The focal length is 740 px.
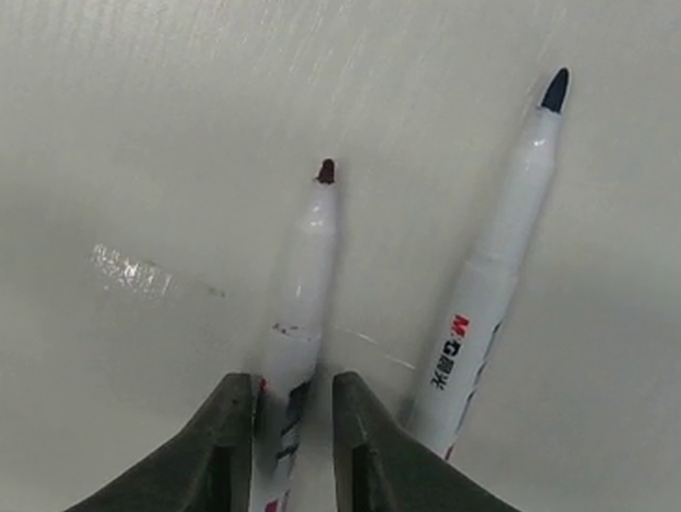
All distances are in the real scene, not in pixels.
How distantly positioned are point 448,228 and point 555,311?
1.03 inches

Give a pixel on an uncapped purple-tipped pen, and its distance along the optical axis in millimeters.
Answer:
[305, 273], 140 millimeters

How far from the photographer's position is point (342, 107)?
0.132 meters

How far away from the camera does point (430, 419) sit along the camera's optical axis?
0.468 feet

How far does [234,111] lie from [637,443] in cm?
10.3

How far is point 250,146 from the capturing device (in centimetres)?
13.5

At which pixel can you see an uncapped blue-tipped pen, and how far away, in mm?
(491, 283), 135 mm

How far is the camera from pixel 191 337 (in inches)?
5.76

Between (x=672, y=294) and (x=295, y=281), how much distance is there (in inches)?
2.77

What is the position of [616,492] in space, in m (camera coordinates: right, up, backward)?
(0.057, -0.049, -0.152)

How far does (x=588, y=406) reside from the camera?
0.481 ft

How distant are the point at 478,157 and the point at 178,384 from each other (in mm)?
75

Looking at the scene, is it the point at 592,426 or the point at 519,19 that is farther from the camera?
the point at 592,426

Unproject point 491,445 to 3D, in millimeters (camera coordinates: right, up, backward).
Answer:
(31, -39, -150)

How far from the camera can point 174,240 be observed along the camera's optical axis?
0.140 m

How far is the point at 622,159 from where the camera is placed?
0.133m

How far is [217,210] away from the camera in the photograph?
13.9 centimetres
